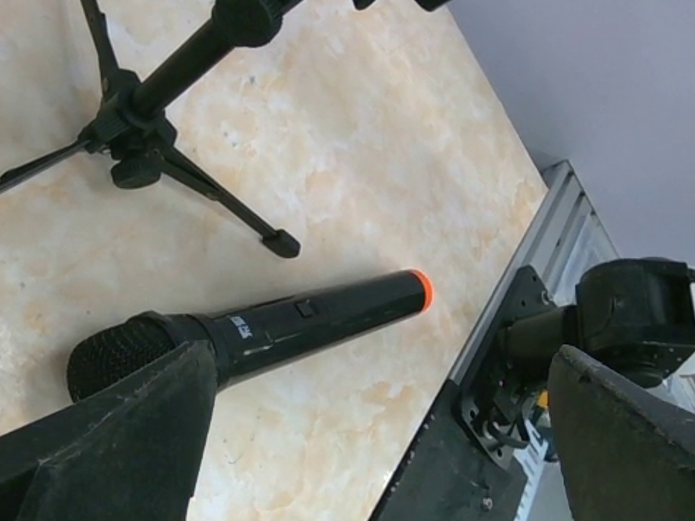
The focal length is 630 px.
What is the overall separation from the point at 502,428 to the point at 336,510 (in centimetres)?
17.4

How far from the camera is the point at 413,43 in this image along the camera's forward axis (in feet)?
1.884

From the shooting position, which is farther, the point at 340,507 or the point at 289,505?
the point at 340,507

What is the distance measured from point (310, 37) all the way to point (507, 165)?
26.4 centimetres

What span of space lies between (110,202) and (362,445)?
0.204 metres

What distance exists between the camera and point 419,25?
0.590 meters

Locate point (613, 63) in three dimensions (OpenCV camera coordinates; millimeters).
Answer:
(283, -209, 661)

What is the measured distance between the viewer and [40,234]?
28.8 centimetres

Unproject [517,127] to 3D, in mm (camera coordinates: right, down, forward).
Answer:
(204, -158, 749)

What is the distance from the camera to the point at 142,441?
107 mm

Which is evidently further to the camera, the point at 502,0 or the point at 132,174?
the point at 502,0

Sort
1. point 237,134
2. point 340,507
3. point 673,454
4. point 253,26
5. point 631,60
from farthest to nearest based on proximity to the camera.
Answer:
point 631,60 > point 237,134 > point 340,507 > point 253,26 > point 673,454

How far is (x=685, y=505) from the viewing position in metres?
0.079

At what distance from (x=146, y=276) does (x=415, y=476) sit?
217 mm

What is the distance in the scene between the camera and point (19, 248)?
280 mm

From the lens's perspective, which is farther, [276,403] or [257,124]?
[257,124]

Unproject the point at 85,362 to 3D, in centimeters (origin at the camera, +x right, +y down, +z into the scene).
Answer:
(-10.5, 4.1, 25.7)

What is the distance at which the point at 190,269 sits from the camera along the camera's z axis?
338 millimetres

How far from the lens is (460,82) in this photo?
616 mm

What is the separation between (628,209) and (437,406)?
432 millimetres

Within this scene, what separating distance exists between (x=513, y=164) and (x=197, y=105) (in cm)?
37.7

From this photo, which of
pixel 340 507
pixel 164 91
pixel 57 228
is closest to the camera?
pixel 164 91

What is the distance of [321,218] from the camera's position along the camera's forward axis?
0.421m
